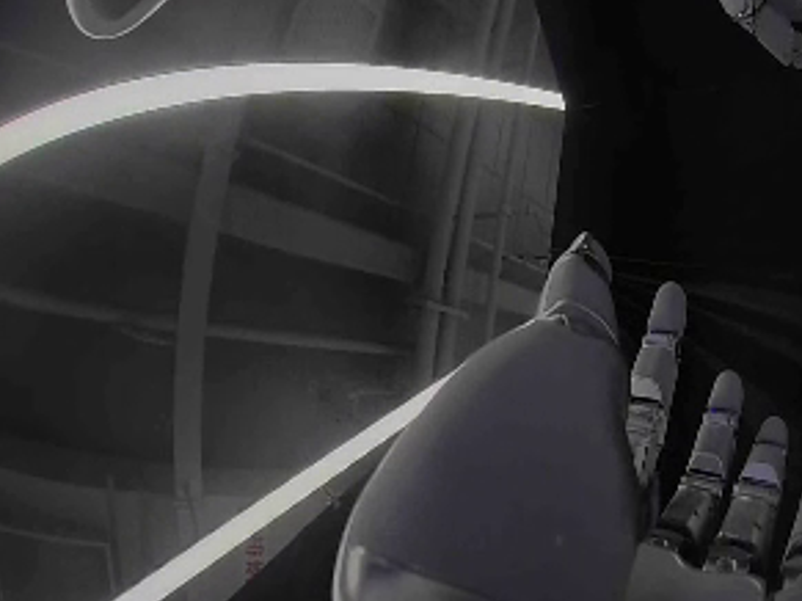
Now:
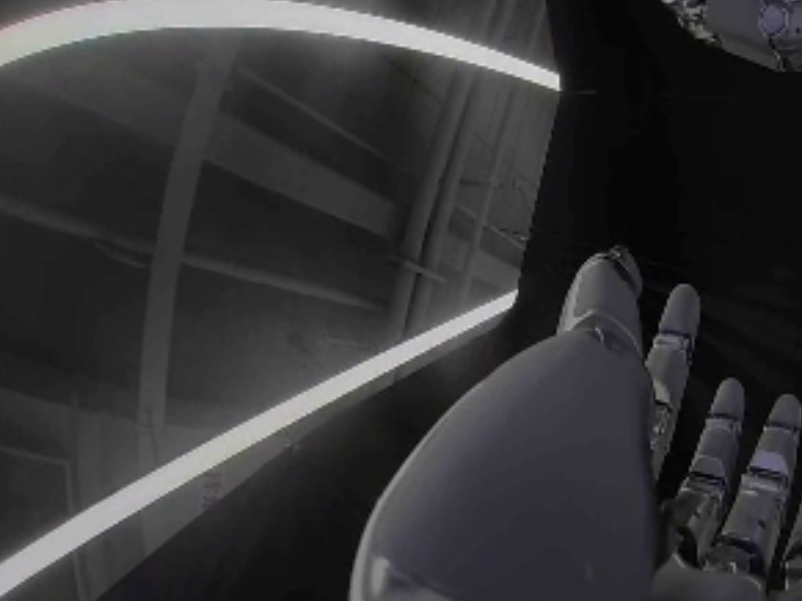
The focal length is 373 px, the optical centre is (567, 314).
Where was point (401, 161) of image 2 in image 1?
[413, 205]
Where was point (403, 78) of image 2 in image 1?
[407, 123]
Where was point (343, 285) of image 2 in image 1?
[368, 336]
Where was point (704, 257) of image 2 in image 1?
[730, 250]
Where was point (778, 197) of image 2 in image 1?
[798, 176]
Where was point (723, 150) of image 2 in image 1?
[737, 138]
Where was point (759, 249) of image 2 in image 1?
[785, 232]
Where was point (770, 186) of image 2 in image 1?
[789, 166]
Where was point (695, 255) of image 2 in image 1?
[722, 249]
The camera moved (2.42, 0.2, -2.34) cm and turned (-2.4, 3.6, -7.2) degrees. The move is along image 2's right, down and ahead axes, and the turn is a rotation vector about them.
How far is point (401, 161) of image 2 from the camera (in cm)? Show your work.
Same point in image 1: (413, 205)
Lens distortion: too large to triangulate
Depth by eye ≈ 220.3 cm
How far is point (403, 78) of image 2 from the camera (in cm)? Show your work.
Same point in image 1: (407, 123)
Lens distortion: too large to triangulate
Depth by eye ≈ 208.2 cm
